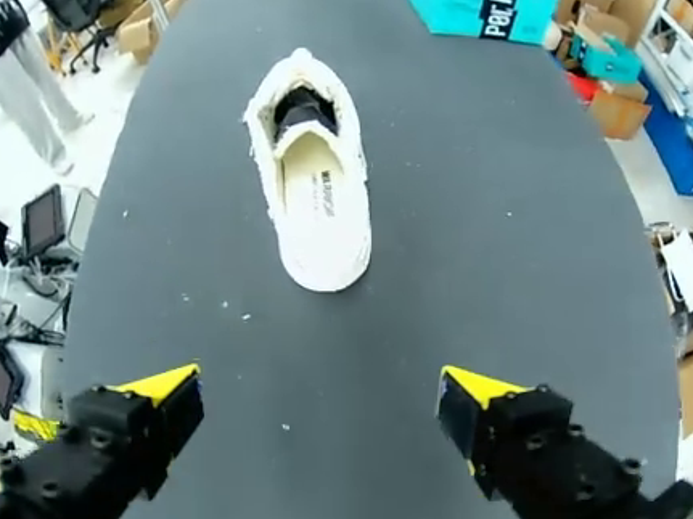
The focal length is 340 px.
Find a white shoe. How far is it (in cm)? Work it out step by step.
Position in the image: (299, 118)
Endpoints: (262, 183), (363, 158)
Apparent size = sqrt((363 - 262)**2 + (183 - 158)**2) = 104 px
Physical size ~ 8.1 cm
Depth = focal length * physical size / apparent size = 340 * 8.1 / 104 = 26.5 cm
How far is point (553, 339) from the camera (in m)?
0.244
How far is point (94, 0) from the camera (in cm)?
149.2
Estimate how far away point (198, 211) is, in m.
0.329
